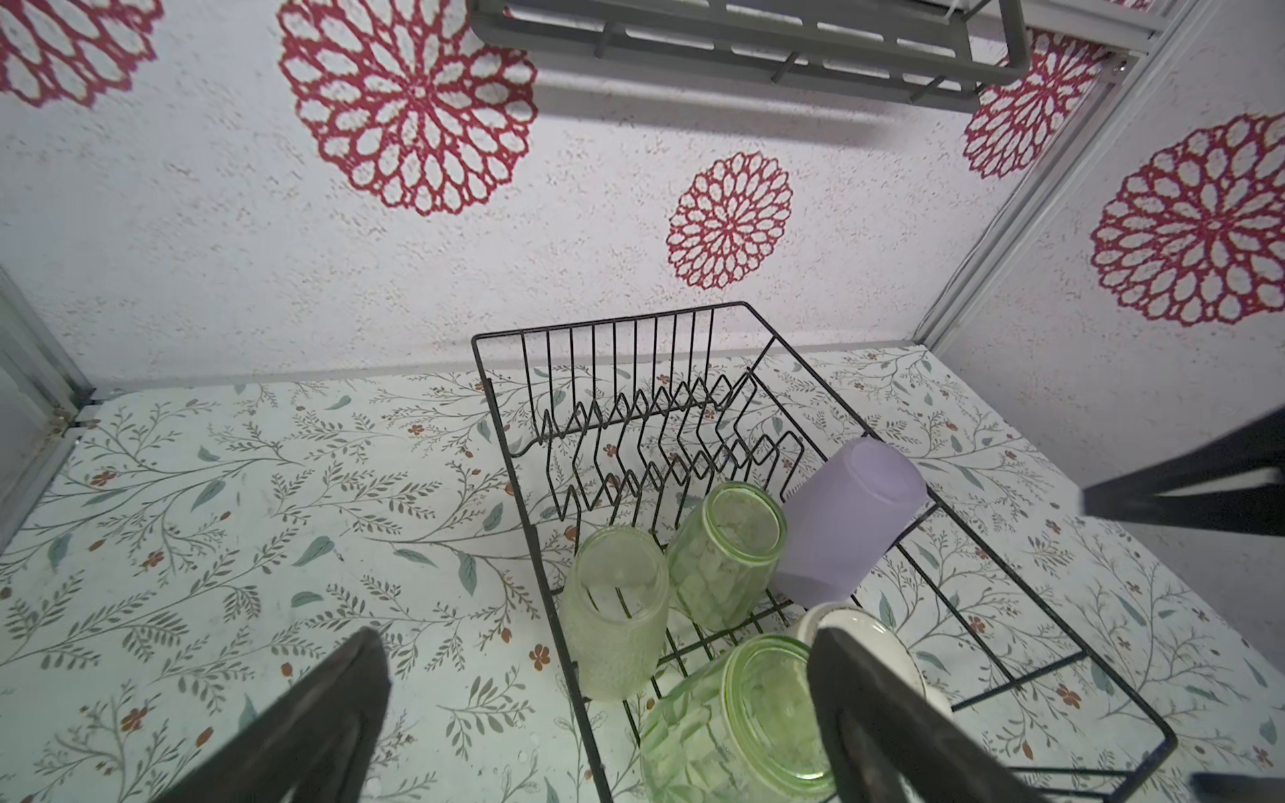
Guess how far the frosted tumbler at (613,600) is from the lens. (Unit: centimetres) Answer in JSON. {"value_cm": 25.4}
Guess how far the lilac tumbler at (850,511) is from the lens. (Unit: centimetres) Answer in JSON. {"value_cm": 31.6}
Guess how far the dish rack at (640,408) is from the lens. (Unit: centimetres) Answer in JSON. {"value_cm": 54.9}
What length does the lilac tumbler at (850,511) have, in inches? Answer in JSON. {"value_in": 5.7}
